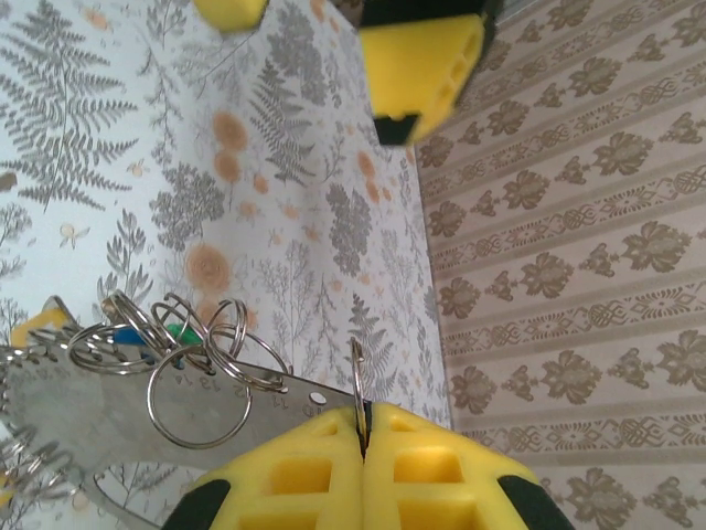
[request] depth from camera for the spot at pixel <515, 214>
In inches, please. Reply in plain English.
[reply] The spot at pixel <515, 214> appears at a camera distance of 26.2 in.
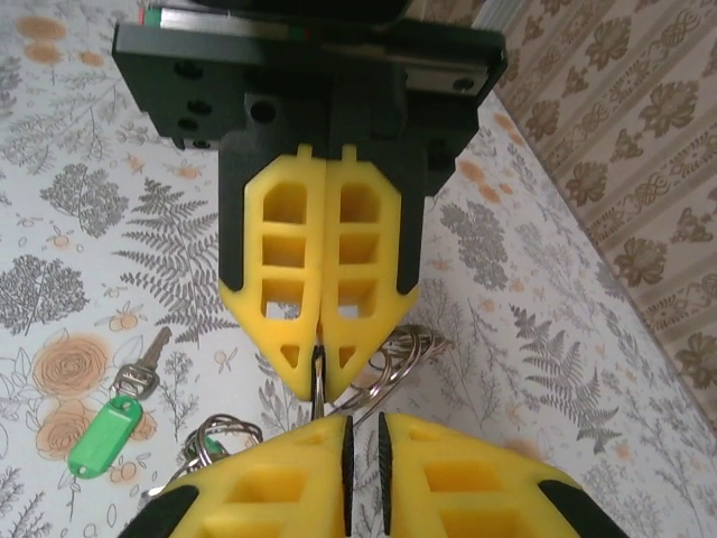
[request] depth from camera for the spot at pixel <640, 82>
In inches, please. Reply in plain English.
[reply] The spot at pixel <640, 82> appears at a camera distance of 22.7 in.
